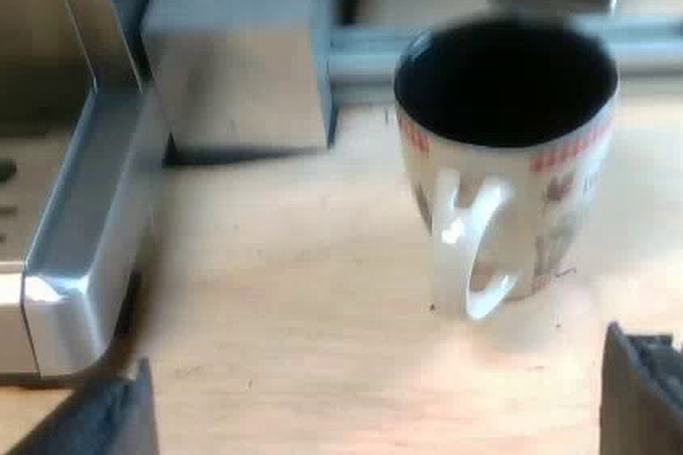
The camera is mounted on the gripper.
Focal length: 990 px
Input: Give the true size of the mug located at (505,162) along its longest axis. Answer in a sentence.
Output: It comes to about 112 millimeters.
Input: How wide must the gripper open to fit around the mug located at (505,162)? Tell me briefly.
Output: The mug located at (505,162): about 73 millimeters.
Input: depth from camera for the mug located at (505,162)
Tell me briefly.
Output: Estimated at 338 millimeters.
